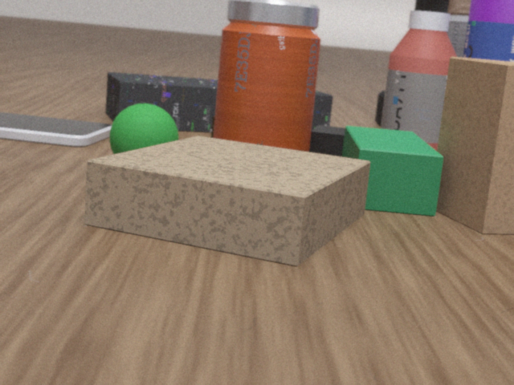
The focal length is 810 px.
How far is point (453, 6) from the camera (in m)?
0.685
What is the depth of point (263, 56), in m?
0.480
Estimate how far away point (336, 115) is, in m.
0.896
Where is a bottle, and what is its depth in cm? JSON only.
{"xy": [418, 77], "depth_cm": 59.6}
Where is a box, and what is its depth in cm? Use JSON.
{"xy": [228, 196], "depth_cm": 31.8}
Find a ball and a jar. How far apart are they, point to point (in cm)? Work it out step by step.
Ball: at (141, 128), depth: about 44.9 cm
Jar: at (267, 74), depth: about 48.2 cm
Offset in the image plane: about 7.9 cm
Depth offset = 48.2 - 44.9 = 3.3 cm
Straight-line distance = sqrt(offset in the image plane^2 + depth offset^2) = sqrt(7.9^2 + 3.3^2) = 8.6 cm
